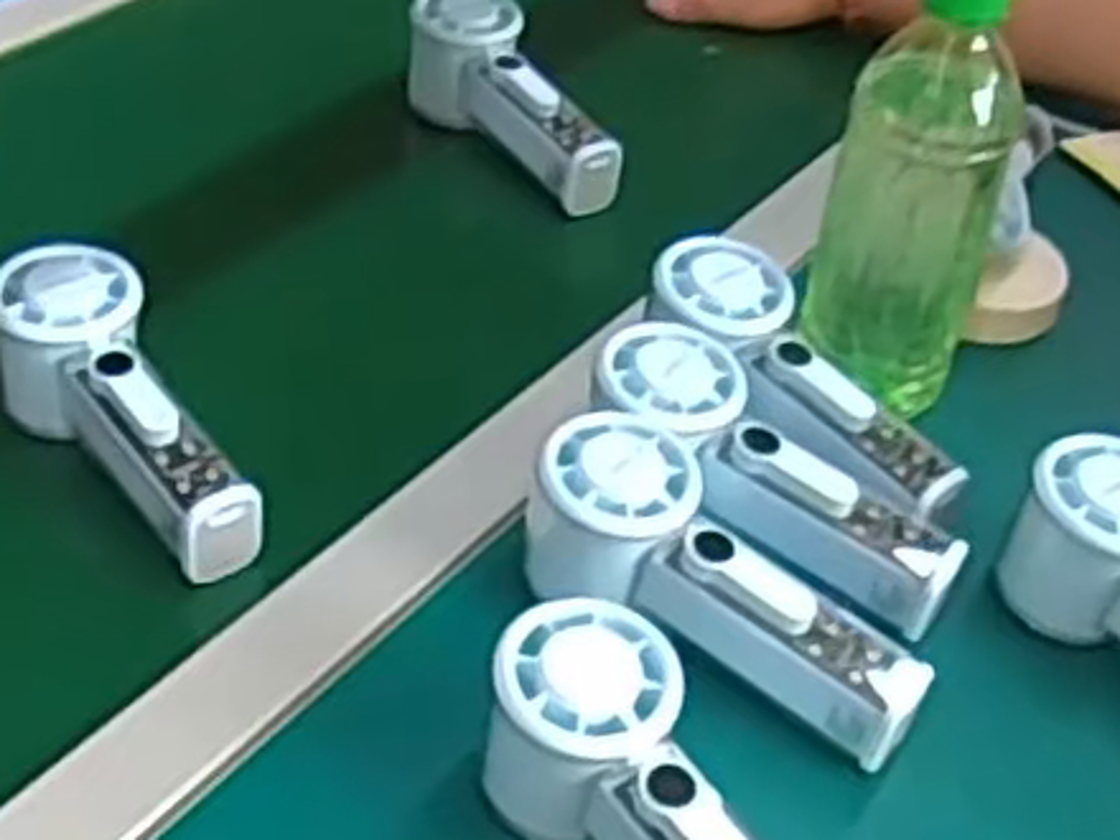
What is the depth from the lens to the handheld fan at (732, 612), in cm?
59.3
